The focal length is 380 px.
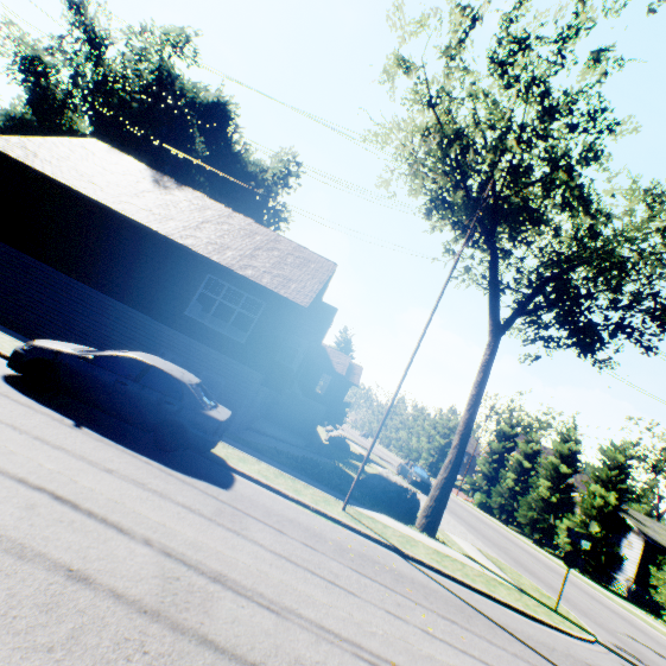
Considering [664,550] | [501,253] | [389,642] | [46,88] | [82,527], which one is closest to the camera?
[82,527]

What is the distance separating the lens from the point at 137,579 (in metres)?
4.09

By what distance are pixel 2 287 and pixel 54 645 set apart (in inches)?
716

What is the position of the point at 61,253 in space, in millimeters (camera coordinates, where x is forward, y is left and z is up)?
(16693, 11662, 3432)

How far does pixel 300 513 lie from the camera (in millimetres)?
9144

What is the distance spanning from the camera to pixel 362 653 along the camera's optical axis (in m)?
4.73

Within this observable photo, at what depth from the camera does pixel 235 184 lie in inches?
1604

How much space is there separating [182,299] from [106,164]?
1000cm

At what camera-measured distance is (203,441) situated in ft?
29.0

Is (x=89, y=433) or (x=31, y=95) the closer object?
(x=89, y=433)

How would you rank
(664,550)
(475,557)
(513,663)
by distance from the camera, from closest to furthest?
(513,663), (475,557), (664,550)

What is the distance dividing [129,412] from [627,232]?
20.7 metres

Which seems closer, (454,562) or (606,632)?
(454,562)

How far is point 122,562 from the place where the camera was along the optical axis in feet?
14.0

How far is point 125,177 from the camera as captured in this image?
20.2 meters

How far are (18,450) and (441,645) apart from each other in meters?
6.95

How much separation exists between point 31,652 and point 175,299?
1524 centimetres

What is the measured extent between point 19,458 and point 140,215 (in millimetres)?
14726

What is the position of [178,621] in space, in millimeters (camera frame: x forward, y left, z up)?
(3787, 1498, -2808)

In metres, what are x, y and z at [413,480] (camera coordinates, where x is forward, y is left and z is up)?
(29.02, -6.21, -11.25)

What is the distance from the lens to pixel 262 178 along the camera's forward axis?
131 feet

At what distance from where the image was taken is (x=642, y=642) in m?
14.0

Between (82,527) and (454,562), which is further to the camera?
(454,562)
